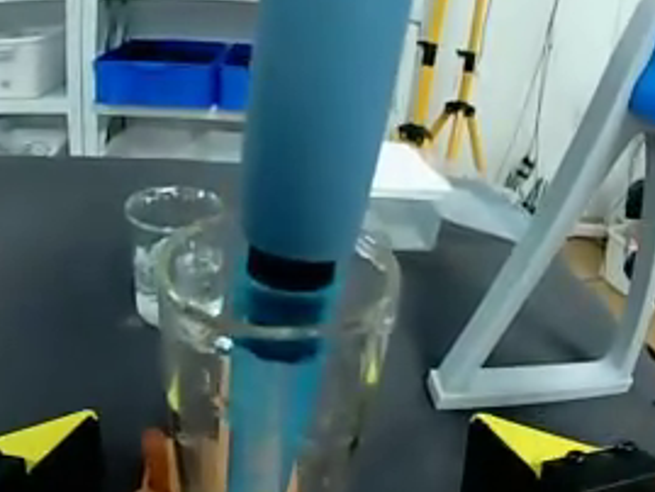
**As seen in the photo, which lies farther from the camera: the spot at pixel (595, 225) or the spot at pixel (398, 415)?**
the spot at pixel (595, 225)

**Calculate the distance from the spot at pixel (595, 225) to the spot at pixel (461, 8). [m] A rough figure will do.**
about 1.3 m

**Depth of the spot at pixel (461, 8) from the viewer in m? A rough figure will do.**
about 2.1 m

